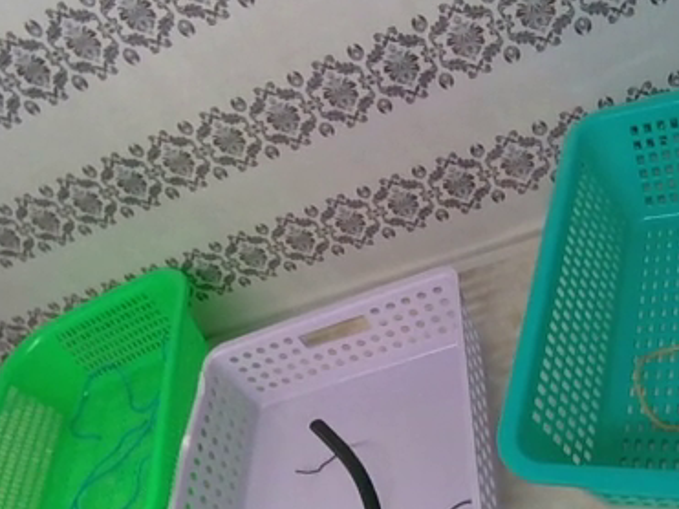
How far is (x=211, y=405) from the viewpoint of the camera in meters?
0.66

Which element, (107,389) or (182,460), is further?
(107,389)

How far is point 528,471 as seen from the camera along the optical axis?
0.40 meters

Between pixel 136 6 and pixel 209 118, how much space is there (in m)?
0.11

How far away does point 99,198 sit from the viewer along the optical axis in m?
0.76

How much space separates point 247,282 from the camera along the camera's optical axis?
81.8cm

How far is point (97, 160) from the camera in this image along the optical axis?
0.73 meters

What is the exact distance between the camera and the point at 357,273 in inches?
31.19

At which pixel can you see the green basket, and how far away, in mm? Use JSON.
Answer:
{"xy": [35, 365], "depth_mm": 845}

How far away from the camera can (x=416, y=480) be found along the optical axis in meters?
0.56

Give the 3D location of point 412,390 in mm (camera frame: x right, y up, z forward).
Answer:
(65, -122, 633)

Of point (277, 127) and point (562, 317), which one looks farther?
point (277, 127)

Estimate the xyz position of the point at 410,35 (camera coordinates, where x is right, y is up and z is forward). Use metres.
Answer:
(0.059, 0.179, 0.609)

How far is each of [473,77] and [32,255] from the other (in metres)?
0.52

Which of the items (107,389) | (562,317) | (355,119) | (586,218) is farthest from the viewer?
(107,389)

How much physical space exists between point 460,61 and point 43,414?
23.80 inches

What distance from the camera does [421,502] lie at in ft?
1.79

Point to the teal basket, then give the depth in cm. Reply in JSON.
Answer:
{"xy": [564, 330], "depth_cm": 50.2}

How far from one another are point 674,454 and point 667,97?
28.8 cm
